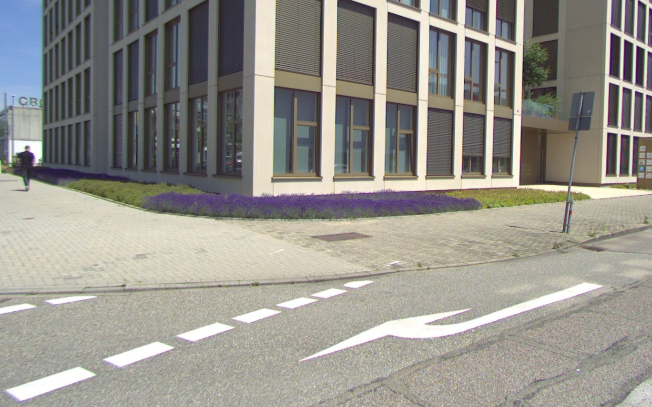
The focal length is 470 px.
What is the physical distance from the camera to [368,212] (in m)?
13.2

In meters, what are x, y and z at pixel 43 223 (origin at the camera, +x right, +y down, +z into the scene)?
(-6.33, 0.42, 10.67)

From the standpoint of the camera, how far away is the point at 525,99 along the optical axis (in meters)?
31.7

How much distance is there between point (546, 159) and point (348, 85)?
2511 cm

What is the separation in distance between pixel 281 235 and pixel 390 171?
1112 cm

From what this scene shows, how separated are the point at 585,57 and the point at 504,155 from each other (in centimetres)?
1493

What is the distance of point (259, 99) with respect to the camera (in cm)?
1527

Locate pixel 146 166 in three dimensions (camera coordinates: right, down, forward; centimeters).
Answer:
(-907, -181, 2383)

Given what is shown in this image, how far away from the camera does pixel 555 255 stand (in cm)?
929

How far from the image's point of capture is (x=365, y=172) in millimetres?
18882

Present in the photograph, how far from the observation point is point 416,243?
970cm

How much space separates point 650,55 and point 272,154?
37.8 meters

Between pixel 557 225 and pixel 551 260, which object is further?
pixel 557 225

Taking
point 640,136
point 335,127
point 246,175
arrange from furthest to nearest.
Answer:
point 640,136, point 335,127, point 246,175

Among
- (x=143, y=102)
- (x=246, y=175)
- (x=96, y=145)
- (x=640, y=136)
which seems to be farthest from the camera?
(x=640, y=136)

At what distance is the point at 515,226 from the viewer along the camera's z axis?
12.7m

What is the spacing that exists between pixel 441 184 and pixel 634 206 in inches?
301

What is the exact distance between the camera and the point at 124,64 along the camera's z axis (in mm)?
25440

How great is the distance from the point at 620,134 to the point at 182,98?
32.2 metres

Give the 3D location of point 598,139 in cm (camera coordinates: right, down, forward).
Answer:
(1962, -443, 3372)

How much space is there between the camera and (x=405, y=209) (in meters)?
14.1

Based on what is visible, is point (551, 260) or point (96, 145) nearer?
point (551, 260)

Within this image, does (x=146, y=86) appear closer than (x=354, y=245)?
No
